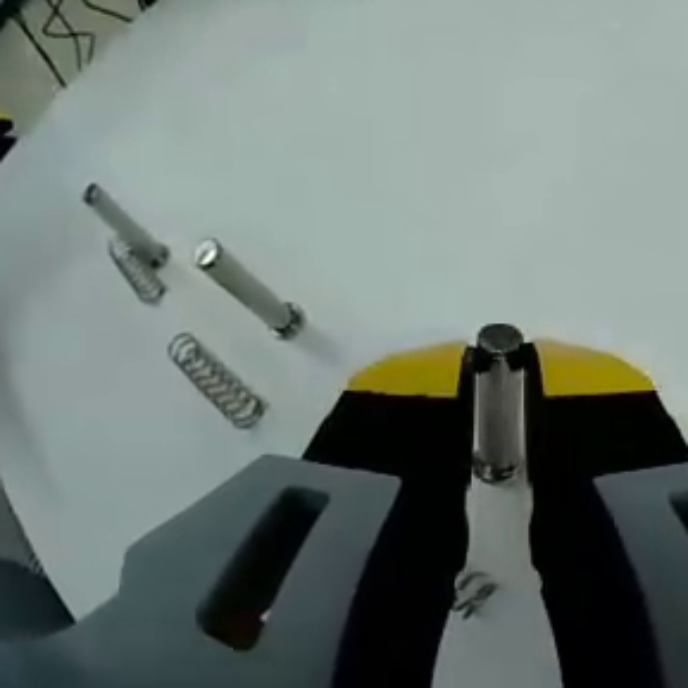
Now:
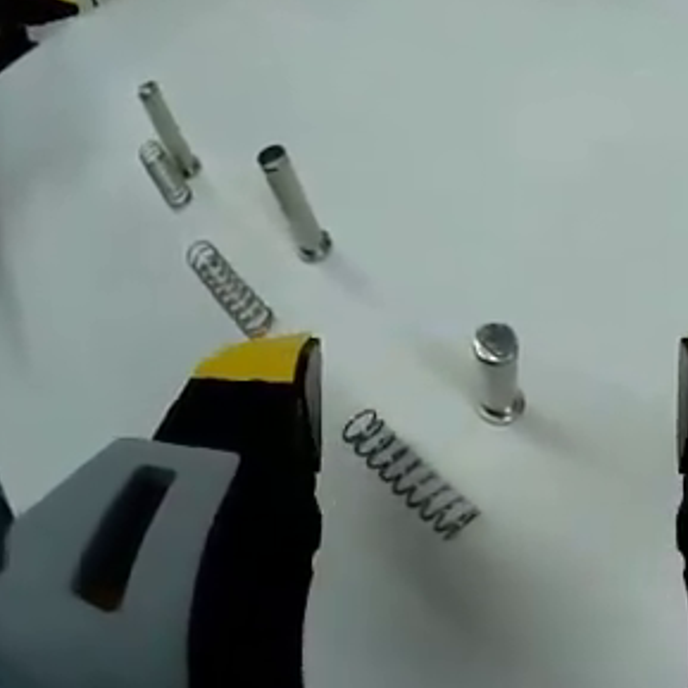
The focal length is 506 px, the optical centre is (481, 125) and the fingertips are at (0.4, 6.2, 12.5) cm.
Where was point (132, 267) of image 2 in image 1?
[121, 372]
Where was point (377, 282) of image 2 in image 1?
[356, 340]
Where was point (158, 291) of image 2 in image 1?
[149, 392]
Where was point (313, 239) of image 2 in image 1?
[281, 317]
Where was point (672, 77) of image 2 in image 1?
[644, 40]
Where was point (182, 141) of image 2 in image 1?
[144, 234]
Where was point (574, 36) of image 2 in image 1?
[530, 17]
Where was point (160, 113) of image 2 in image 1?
[113, 213]
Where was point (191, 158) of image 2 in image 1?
[158, 247]
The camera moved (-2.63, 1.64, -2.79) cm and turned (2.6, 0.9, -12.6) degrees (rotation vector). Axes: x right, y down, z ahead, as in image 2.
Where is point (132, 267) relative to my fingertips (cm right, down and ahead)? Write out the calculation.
Same point in image 1: (121, 372)
Lens distortion: too large to triangulate
Depth by eye: about 19.9 cm
Right of the camera: about -17.3 cm
Down from the camera: about 7.1 cm
Offset = (right, down, depth) - fingertips = (-17.3, 7.1, 19.9) - (0.4, 6.2, 12.5) = (-17.7, 0.9, 7.4) cm
Between the fingers? no
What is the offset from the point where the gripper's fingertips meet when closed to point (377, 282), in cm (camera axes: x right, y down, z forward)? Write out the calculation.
Same point in image 1: (356, 340)
Lens distortion: too large to triangulate
Depth by eye: about 19.8 cm
Right of the camera: about -4.3 cm
Down from the camera: about 6.5 cm
Offset = (right, down, depth) - fingertips = (-4.3, 6.5, 19.8) - (0.4, 6.2, 12.5) = (-4.7, 0.3, 7.3) cm
Between the fingers? no
